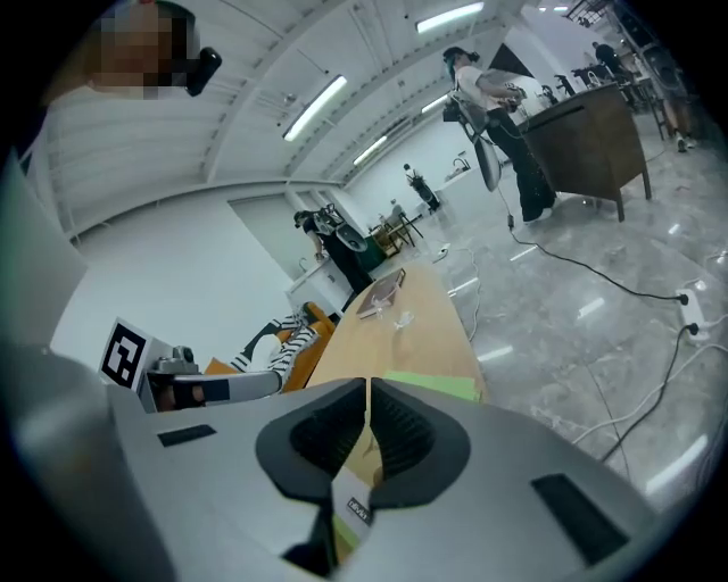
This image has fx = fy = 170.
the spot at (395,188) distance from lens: 5.1 metres
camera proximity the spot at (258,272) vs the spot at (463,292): The spot at (463,292)
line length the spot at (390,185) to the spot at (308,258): 3.9 metres
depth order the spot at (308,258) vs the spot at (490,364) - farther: The spot at (308,258)
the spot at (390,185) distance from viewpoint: 5.1 metres
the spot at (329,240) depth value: 2.2 metres
